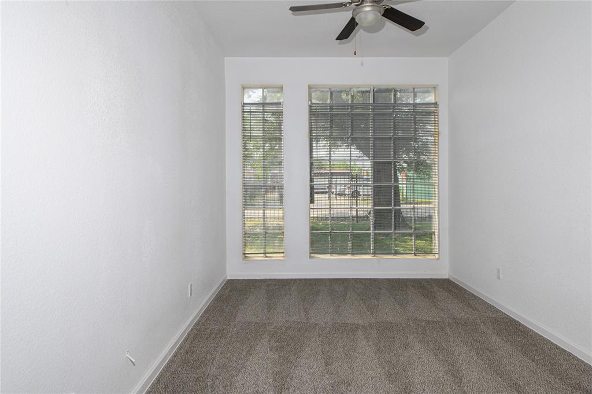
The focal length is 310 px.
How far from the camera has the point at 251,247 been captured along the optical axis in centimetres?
414

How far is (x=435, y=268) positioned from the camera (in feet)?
13.4

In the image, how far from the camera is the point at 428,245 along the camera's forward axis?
4.14 meters

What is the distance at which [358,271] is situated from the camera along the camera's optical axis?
4.09 metres

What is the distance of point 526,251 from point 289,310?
85.0 inches

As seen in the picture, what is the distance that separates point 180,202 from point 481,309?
2926mm

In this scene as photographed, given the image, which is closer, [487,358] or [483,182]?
[487,358]

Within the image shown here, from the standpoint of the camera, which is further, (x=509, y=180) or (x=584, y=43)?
(x=509, y=180)

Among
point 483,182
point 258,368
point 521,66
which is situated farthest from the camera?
point 483,182

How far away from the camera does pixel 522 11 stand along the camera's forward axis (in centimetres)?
268

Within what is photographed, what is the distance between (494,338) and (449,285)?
53.5 inches

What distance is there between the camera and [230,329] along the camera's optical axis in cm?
262

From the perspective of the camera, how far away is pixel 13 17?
1.03 metres

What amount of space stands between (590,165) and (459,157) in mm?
1702

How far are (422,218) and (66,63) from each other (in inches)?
156

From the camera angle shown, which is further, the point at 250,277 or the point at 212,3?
the point at 250,277

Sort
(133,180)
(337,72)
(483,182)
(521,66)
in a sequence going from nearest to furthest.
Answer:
1. (133,180)
2. (521,66)
3. (483,182)
4. (337,72)

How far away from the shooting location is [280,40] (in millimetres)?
3525

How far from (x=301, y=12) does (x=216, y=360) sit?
2843 mm

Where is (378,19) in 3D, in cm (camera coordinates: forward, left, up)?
(220, -58, 124)

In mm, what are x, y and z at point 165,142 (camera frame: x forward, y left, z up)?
(2193, 913, 380)

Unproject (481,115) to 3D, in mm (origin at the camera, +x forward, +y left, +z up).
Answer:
(3307, -1961, 860)

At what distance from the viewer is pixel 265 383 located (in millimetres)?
1903
